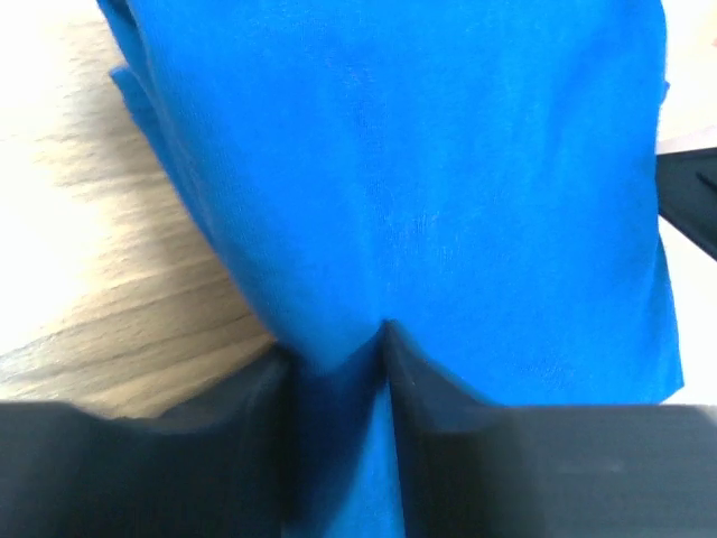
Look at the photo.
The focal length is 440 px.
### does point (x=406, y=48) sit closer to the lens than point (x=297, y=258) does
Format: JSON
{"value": false}

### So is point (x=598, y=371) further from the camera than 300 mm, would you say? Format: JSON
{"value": false}

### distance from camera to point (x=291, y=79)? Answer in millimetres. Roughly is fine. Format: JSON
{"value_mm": 128}

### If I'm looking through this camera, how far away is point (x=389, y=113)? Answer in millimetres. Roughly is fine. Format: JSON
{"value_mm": 147}

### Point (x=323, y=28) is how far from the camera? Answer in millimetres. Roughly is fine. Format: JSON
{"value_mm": 133}

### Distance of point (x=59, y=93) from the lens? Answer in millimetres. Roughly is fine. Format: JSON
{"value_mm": 110}

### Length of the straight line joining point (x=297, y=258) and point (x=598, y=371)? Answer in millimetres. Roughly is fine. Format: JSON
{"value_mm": 184}

